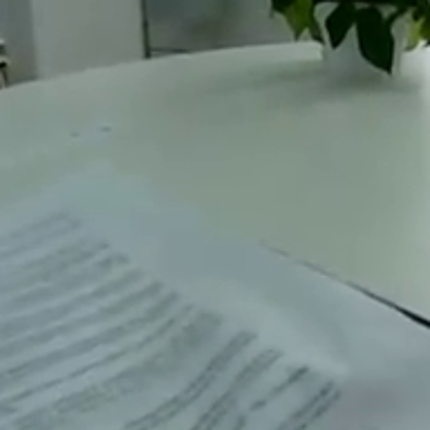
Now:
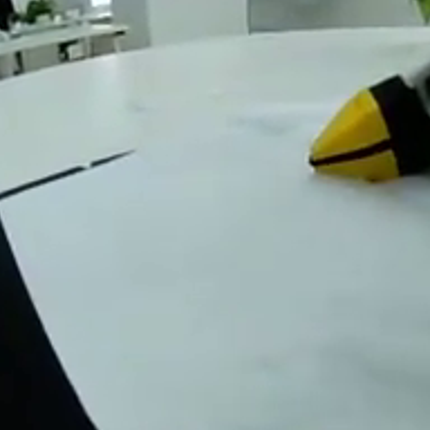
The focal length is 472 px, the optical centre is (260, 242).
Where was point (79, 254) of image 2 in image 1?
out of view
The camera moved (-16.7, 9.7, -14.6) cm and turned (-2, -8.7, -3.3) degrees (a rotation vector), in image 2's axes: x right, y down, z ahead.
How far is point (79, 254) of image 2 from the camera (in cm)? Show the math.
In image 1: out of view, so can't triangulate
Depth: about 22.5 cm
